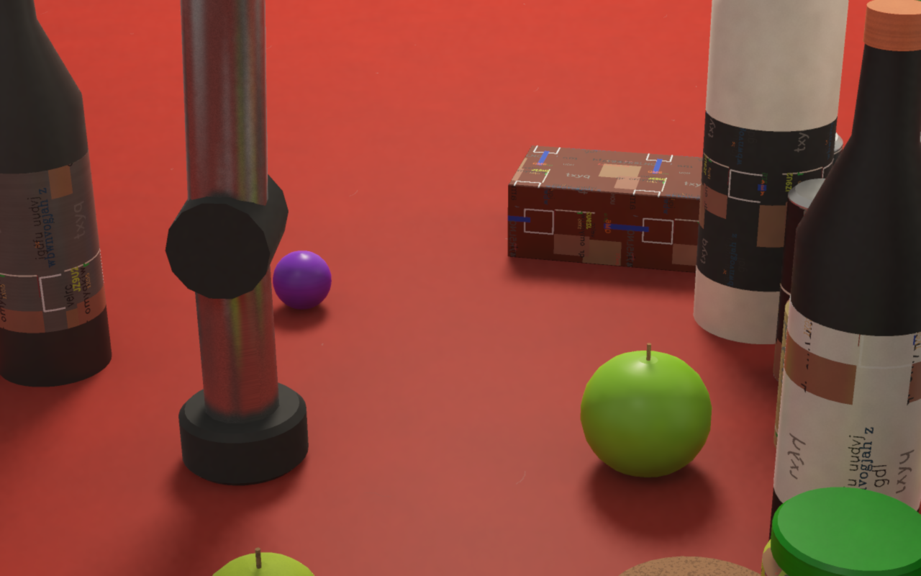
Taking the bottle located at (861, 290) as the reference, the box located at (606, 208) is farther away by 44.3 cm.
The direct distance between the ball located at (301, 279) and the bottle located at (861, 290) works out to 47.7 cm.
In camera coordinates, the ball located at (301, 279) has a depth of 109.6 cm.
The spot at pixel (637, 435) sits 86.7 cm from the camera.
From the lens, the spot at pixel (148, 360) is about 105.0 cm away.
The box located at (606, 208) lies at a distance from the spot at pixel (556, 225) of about 4.2 cm.
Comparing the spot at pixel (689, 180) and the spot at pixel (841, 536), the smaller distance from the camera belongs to the spot at pixel (841, 536).
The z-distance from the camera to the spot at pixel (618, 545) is 84.1 cm.
